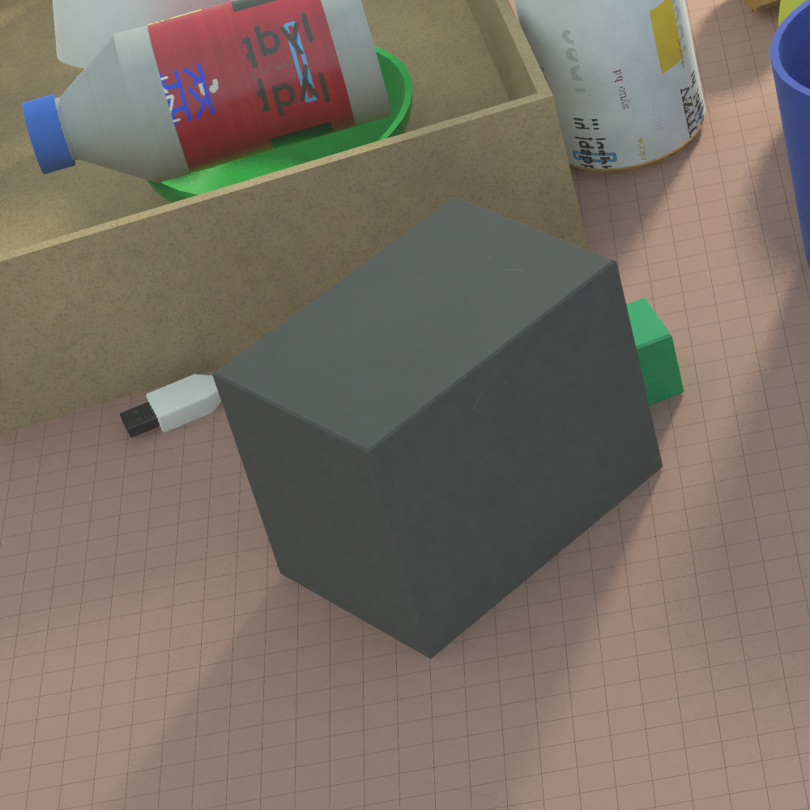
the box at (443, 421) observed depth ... 906 mm
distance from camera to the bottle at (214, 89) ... 1110 mm
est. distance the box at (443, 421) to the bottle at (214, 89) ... 257 mm
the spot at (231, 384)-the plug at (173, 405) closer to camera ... the spot at (231, 384)
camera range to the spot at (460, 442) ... 915 mm
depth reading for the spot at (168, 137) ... 1115 mm
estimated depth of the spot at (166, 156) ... 1121 mm
